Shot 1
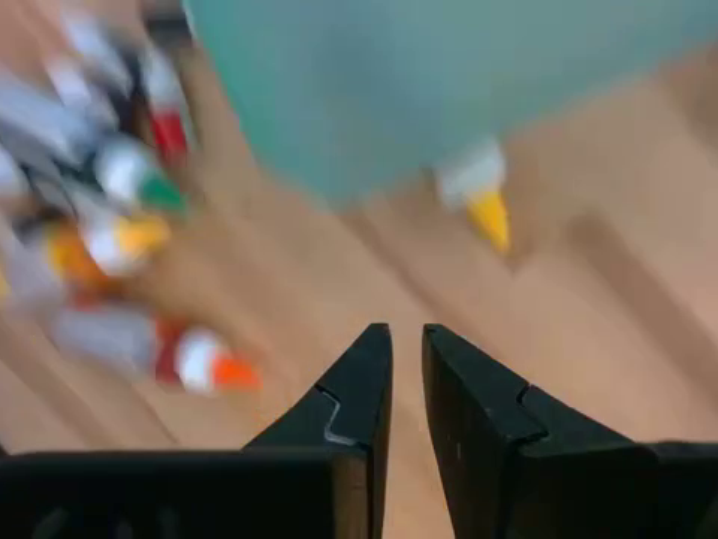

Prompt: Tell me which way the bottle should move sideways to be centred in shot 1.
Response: Right

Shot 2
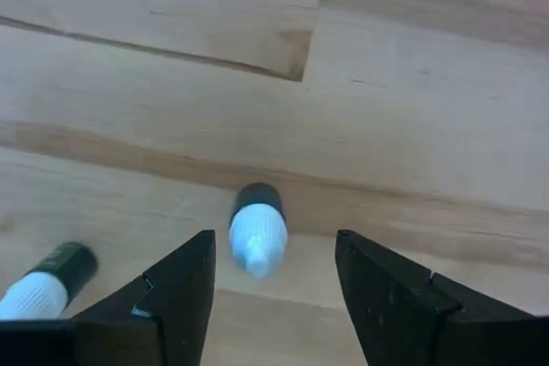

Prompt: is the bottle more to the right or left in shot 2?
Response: Left

